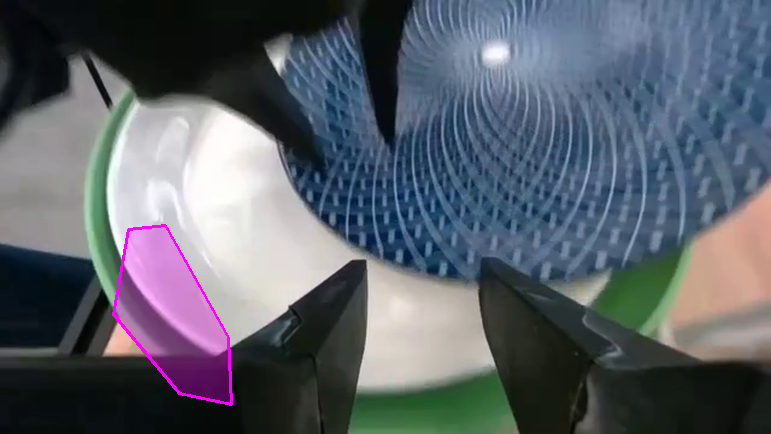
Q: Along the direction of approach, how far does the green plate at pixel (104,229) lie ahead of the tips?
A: About 5.5 cm.
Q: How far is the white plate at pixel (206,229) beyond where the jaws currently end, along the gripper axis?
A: About 7.9 cm.
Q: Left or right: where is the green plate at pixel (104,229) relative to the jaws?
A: Left.
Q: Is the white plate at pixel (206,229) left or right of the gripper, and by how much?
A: 9.8 cm to the left.
